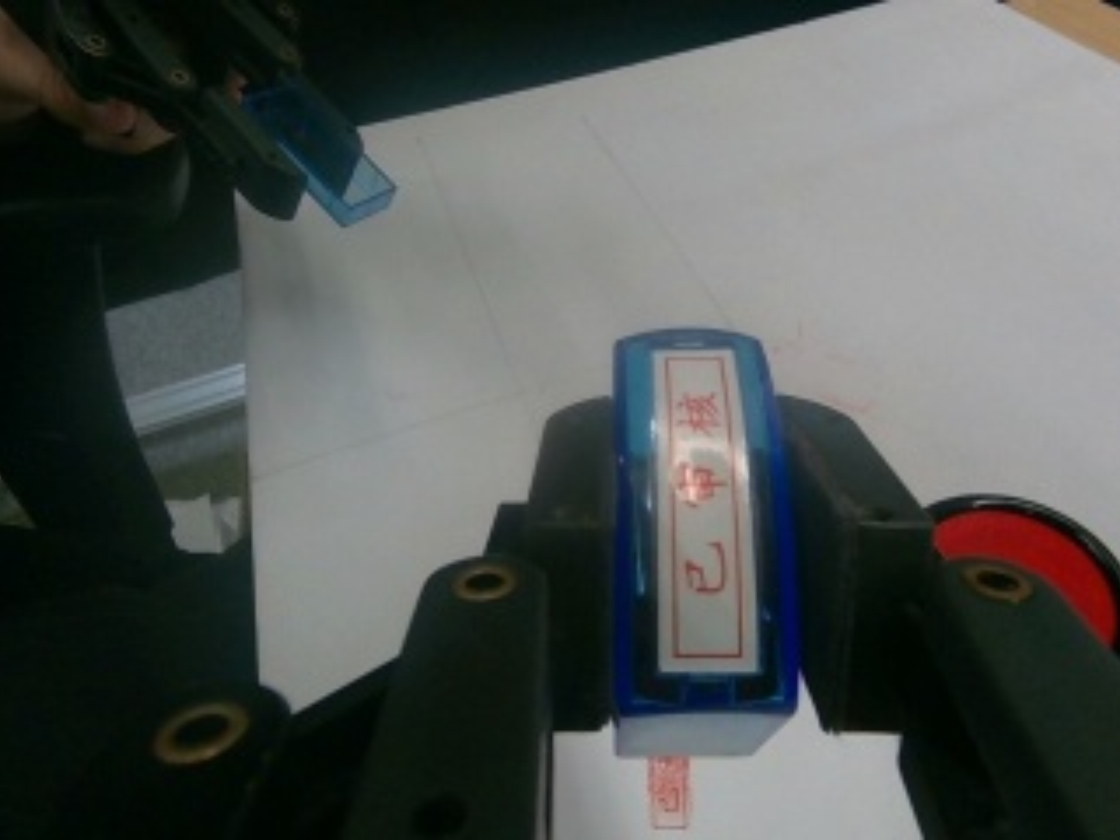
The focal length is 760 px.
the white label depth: 3 in
